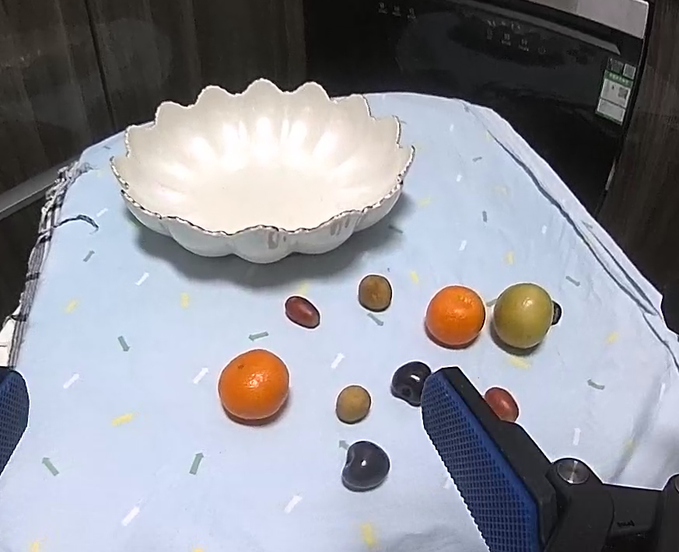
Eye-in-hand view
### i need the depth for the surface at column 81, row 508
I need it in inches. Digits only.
9.3

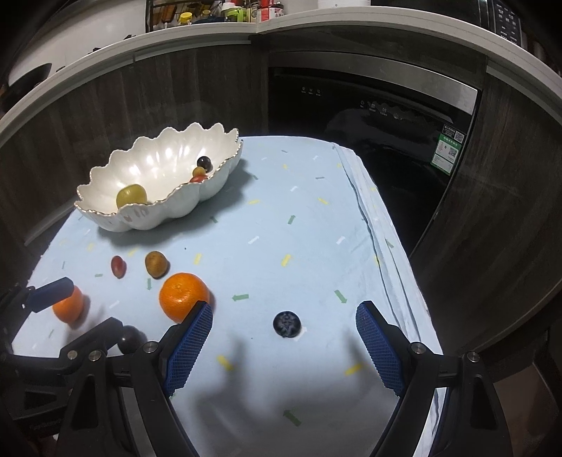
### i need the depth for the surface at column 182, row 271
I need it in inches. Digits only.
8.2

